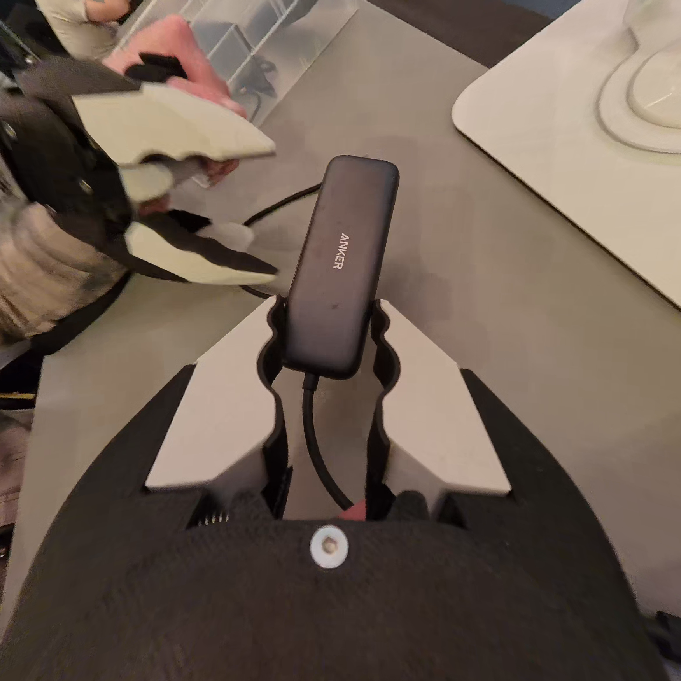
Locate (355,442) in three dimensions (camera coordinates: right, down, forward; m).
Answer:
(0.008, 0.058, 0.182)

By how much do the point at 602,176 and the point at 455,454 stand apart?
18.4 cm

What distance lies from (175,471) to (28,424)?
486mm

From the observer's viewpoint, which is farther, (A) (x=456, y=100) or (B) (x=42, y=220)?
(B) (x=42, y=220)

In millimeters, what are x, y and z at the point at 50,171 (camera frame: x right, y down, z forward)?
(-154, -90, 158)

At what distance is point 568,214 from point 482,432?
6.07 inches

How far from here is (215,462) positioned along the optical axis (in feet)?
0.216

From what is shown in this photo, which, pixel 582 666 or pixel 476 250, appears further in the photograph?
pixel 476 250

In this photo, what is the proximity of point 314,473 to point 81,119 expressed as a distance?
214 millimetres

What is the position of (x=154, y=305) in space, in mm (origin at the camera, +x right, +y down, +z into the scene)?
(-200, -37, 325)

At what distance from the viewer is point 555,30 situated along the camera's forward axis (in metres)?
0.211

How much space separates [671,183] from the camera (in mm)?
153

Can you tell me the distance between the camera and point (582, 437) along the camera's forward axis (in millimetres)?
140

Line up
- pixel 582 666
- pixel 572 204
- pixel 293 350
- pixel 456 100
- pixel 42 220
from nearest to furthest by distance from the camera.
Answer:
1. pixel 582 666
2. pixel 293 350
3. pixel 572 204
4. pixel 456 100
5. pixel 42 220

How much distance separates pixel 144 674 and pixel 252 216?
0.310 metres

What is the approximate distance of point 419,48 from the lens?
0.273m

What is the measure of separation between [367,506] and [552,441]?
93 mm

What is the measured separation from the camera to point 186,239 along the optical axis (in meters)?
0.173

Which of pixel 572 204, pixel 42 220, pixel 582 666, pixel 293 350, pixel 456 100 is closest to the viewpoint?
pixel 582 666

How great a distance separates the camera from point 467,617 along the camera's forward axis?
0.044 meters

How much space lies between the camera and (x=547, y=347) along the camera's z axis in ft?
0.513

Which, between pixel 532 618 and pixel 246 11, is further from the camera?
pixel 246 11

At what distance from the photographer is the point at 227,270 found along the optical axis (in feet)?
0.554
